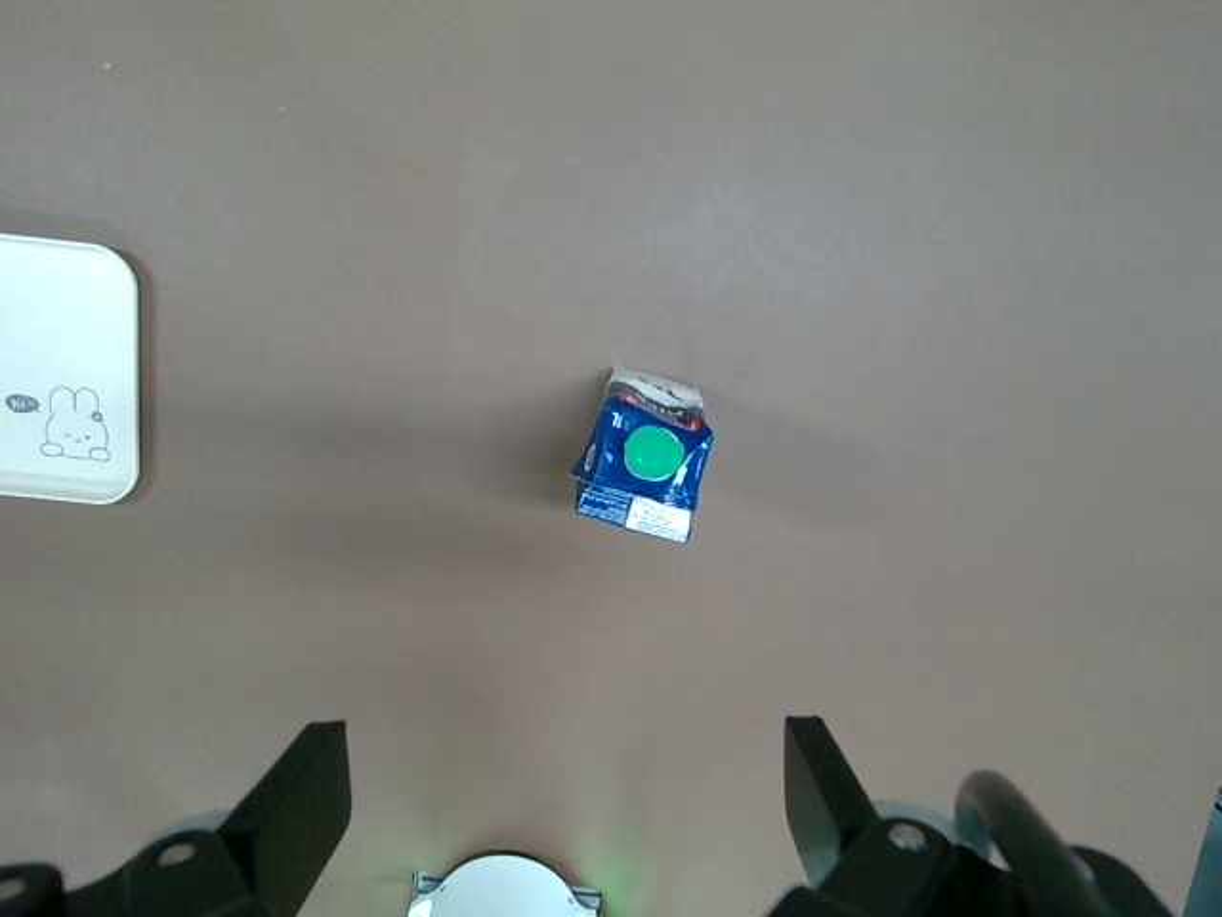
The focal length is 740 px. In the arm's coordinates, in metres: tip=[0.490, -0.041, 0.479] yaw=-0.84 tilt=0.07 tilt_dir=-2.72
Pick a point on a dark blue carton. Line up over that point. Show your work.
Dark blue carton: pixel (638, 472)
Spot straight below the gripper: (602, 476)
Error right in the image ≈ 0.022 m
Error up in the image ≈ 0.002 m
Image right, in the arm's axes = (cos(yaw), sin(yaw)) = (cos(-0.84), sin(-0.84)) = (0.667, -0.745)
Image up, in the arm's axes = (-sin(yaw), cos(yaw)) = (0.745, 0.667)
Move = error right · image right + error up · image up = 0.022 · (0.667, -0.745) + 0.002 · (0.745, 0.667) = (0.016, -0.015) m
Goal = tip + move = (0.490, -0.041) + (0.016, -0.015) = (0.506, -0.056) m
Distance to move = √(0.016² + (-0.015)²) = 0.022 m
Lined up before moving (within 0.02 m)? 0.022 ≥ 0.02, so no
